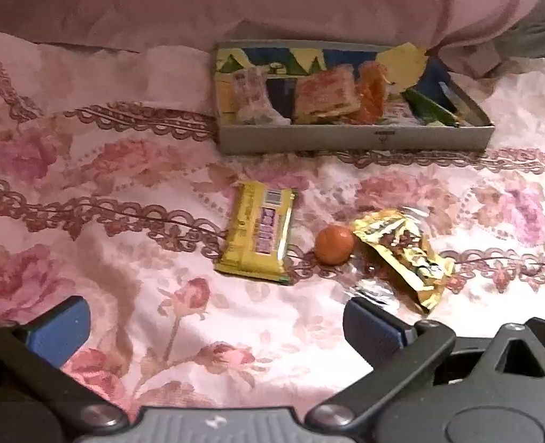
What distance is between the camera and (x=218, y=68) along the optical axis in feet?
1.89

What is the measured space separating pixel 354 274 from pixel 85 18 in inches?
28.76

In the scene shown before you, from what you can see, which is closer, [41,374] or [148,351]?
[41,374]

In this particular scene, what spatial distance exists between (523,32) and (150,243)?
2.968ft

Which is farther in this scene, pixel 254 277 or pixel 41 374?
pixel 254 277

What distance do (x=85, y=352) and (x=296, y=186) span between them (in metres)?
0.25

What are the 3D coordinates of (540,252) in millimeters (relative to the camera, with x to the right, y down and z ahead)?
(284, 35, 348)

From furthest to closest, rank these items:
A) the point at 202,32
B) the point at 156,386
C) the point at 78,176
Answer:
1. the point at 202,32
2. the point at 78,176
3. the point at 156,386

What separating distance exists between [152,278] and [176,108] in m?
0.25

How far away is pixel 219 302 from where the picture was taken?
0.28 metres

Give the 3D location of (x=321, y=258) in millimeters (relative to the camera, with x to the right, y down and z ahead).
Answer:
(42, 31, 336)

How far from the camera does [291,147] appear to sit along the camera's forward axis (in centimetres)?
43.3

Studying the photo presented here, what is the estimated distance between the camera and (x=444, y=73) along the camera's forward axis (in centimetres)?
55.1

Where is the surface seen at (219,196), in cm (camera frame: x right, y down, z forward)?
(-5.0, -2.3, 37.4)

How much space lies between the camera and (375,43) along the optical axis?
25.10 inches

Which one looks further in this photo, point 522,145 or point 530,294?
point 522,145

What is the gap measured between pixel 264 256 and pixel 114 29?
59.2 cm

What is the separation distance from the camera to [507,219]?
14.75 inches

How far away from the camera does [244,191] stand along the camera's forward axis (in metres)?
0.37

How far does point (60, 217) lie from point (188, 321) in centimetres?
20.2

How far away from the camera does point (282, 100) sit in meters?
0.49

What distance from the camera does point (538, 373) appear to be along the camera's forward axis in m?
0.07

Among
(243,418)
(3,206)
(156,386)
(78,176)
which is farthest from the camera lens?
(78,176)
